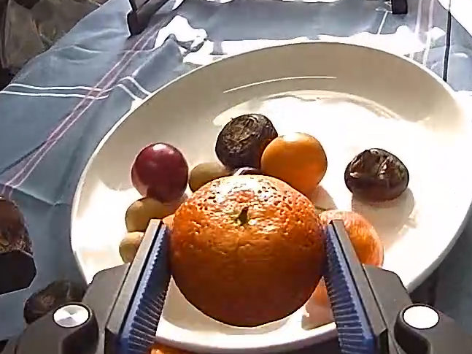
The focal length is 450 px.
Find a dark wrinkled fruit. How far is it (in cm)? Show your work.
Pixel: (376, 176)
Edge pixels: (355, 156), (397, 197)
Apparent size = √((397 - 355)² + (197 - 156)²) = 59 px
Physical size ≈ 3.4 cm
Depth = focal length · physical size / apparent size = 450 · 3.4 / 59 = 25.9 cm
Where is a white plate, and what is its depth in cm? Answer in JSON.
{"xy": [356, 97], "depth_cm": 32.6}
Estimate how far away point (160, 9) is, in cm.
62.2
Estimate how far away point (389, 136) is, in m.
0.290
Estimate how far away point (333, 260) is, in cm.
10.8
